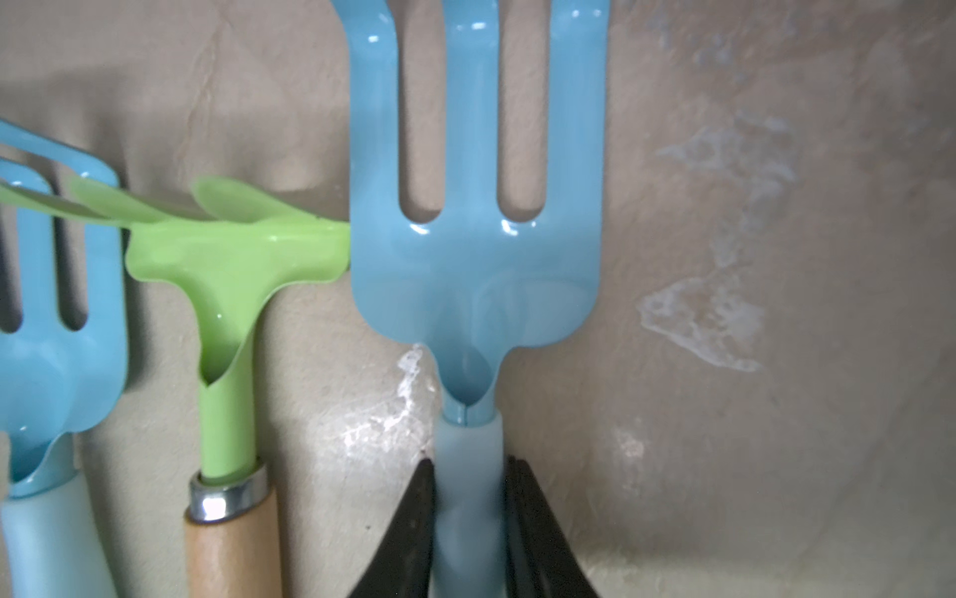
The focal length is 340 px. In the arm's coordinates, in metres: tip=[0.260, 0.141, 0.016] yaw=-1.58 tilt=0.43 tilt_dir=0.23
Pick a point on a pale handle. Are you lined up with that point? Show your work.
Pale handle: pixel (467, 522)
Going straight down, the gripper lands at: (474, 488)
Gap right in the image ≈ 0.000 m
Gap up in the image ≈ 0.001 m
Image right, in the arm's axes = (cos(yaw), sin(yaw)) = (cos(-1.58), sin(-1.58)) = (-0.009, -1.000)
Image up, in the arm's axes = (-sin(yaw), cos(yaw)) = (1.000, -0.009)
Move = gap right × image right + gap up × image up = 0.000 × (-0.009, -1.000) + 0.001 × (1.000, -0.009) = (0.001, 0.000) m
New position = tip + move = (0.260, 0.141) + (0.001, 0.000) = (0.261, 0.141) m
Distance to move = √(0.001² + 0.000²) = 0.001 m
Lined up (within 0.02 m)? 0.001 < 0.02, so yes
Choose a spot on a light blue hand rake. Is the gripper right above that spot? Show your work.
Light blue hand rake: pixel (475, 269)
Going straight down, the gripper lands at: (474, 488)
Gap right in the image ≈ -0.001 m
Gap up in the image ≈ 0.058 m
Image right, in the arm's axes = (cos(yaw), sin(yaw)) = (cos(-1.58), sin(-1.58)) = (-0.009, -1.000)
Image up, in the arm's axes = (-sin(yaw), cos(yaw)) = (1.000, -0.009)
Move = gap right × image right + gap up × image up = -0.001 × (-0.009, -1.000) + 0.058 × (1.000, -0.009) = (0.058, 0.000) m
New position = tip + move = (0.260, 0.141) + (0.058, 0.000) = (0.318, 0.141) m
Distance to move = √(0.058² + 0.000²) = 0.058 m
Lined up (within 0.02 m)? 0.058 ≥ 0.02, so no
